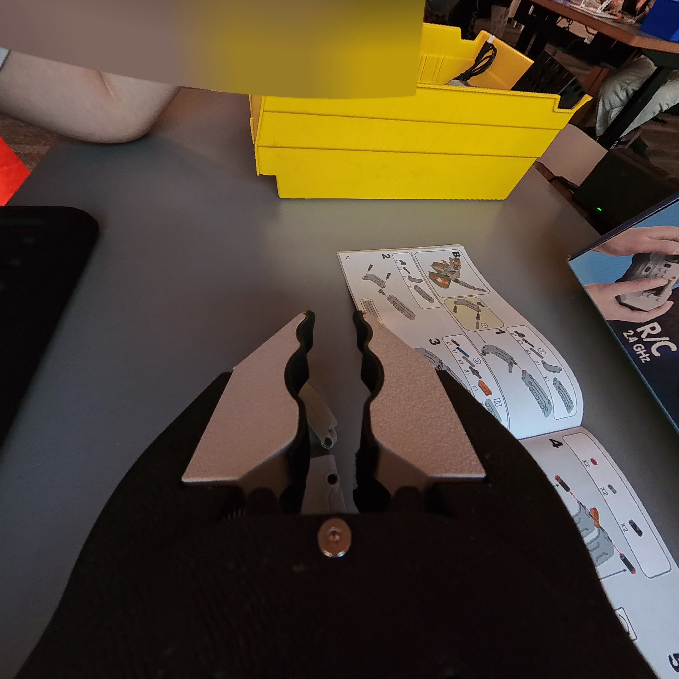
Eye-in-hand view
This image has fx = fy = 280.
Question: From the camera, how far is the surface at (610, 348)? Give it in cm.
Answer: 22.8 cm

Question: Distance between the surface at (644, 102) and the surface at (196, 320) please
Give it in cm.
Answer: 253.2 cm

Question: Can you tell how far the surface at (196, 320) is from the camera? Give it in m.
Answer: 0.198 m

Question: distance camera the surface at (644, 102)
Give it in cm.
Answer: 153.2 cm

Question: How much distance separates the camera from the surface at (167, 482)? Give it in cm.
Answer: 6.3 cm

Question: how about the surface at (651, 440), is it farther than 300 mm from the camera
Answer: No

